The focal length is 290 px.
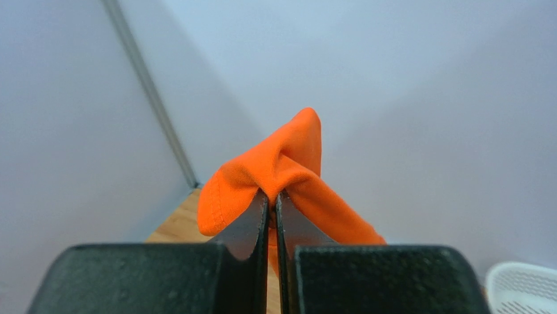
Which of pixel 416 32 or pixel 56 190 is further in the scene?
pixel 56 190

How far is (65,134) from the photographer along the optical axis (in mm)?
687

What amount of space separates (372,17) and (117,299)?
1.657 ft

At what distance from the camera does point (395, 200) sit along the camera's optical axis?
654 millimetres

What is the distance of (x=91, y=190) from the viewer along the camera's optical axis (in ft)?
2.532

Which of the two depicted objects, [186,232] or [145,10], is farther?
[186,232]

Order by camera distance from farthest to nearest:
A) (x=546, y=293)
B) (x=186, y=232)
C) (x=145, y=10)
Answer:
1. (x=186, y=232)
2. (x=145, y=10)
3. (x=546, y=293)

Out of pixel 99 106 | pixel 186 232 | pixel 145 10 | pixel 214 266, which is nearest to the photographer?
pixel 214 266

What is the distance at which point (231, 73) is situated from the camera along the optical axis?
673mm

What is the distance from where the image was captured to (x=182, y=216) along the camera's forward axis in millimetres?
975

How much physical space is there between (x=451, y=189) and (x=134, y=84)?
847mm

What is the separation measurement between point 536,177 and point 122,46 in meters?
0.961

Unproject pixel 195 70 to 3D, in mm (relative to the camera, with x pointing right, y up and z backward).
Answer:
(-214, 221, -730)

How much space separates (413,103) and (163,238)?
0.814 meters

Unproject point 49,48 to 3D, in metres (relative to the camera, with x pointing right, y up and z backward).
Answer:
(-0.510, 0.241, -0.624)

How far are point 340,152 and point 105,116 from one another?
629 mm

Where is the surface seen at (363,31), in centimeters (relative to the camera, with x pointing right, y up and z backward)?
(13.9, 20.5, -46.6)

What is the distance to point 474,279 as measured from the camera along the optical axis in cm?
3.1

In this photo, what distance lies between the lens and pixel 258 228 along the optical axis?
0.089 m

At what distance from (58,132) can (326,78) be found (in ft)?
2.096

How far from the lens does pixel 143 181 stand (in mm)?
915

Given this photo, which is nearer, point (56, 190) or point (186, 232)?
point (56, 190)

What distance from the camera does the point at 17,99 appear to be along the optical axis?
593 millimetres
